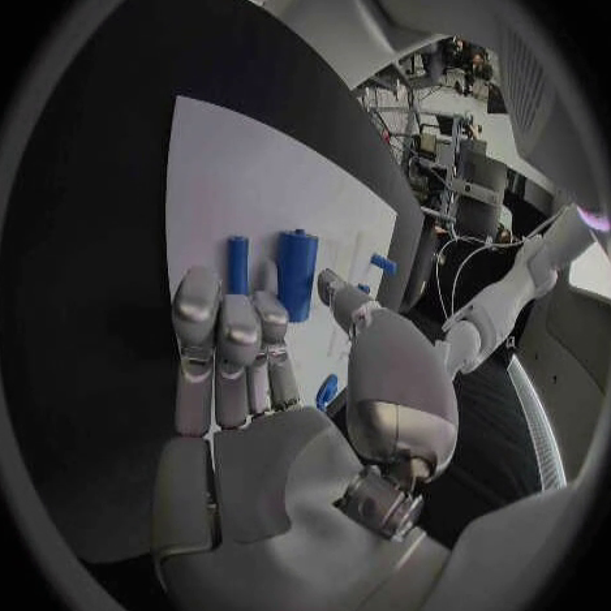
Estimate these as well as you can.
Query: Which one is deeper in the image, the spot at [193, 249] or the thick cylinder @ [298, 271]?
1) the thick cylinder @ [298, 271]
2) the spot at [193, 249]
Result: 1
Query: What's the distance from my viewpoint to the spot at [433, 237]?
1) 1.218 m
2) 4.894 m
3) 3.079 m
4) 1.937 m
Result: 1
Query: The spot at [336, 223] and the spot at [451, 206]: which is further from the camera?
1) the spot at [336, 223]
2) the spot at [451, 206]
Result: 2
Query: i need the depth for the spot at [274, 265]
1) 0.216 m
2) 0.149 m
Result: 2
